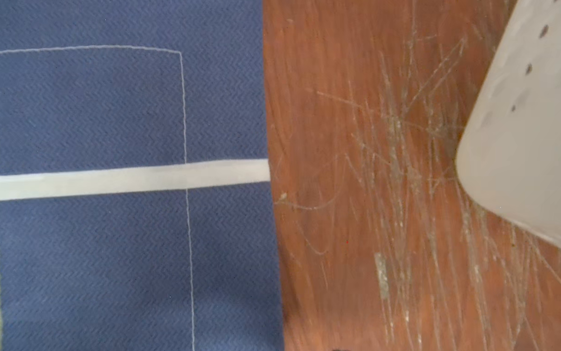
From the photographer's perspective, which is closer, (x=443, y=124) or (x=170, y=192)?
(x=170, y=192)

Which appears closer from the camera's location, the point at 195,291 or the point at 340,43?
the point at 195,291

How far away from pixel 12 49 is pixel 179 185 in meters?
0.072

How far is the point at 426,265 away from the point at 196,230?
3.51 inches

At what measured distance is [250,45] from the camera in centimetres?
11.7

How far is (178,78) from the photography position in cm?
11.0

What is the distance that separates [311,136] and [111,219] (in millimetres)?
78

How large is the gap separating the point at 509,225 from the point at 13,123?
0.189 metres

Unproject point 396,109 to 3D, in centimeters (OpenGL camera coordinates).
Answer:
(4.3, 2.3, -12.9)

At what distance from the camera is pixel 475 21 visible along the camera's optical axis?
0.140 meters

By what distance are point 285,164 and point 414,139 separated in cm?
5.2

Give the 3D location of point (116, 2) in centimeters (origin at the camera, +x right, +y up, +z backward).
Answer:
(-5.9, 5.7, -10.7)

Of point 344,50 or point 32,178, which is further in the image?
point 344,50

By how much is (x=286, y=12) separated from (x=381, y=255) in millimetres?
93

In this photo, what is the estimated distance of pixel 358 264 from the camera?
121mm

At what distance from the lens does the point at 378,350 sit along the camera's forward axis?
4.73 inches

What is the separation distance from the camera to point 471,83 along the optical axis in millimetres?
137

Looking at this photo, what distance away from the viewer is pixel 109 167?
102 mm

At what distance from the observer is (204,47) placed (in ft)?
0.371

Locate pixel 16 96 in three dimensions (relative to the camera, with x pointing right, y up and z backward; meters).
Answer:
(-0.091, 0.026, -0.096)

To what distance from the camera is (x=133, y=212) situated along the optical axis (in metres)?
0.102
